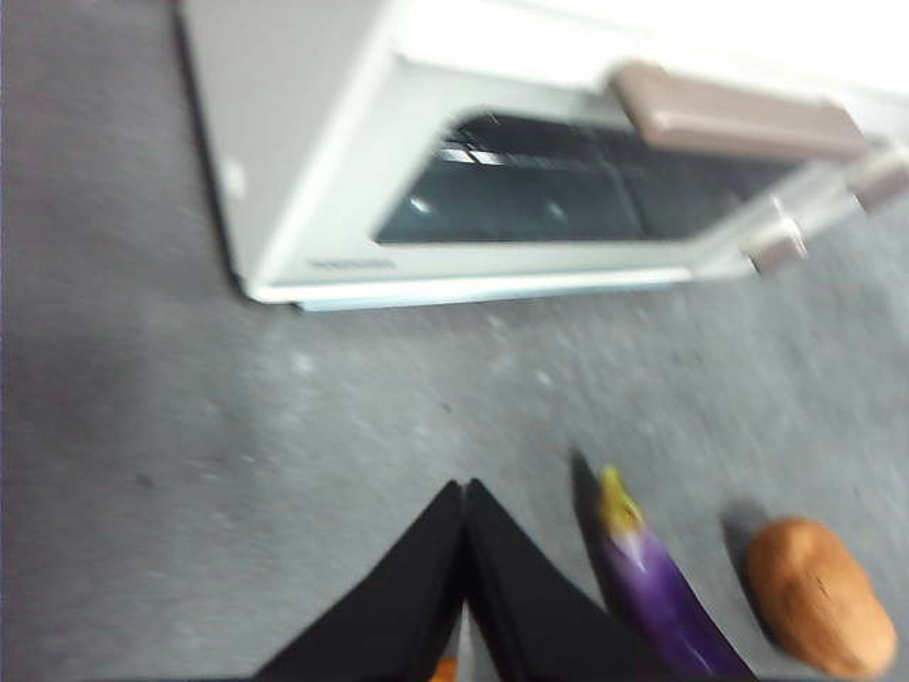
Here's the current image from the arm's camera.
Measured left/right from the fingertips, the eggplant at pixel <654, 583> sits 9.8 cm to the right.
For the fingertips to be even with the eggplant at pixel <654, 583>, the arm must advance 17.0 cm.
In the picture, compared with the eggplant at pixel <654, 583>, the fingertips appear higher.
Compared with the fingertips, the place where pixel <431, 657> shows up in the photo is lower.
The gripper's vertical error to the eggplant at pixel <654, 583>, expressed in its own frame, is 16.7 cm down.
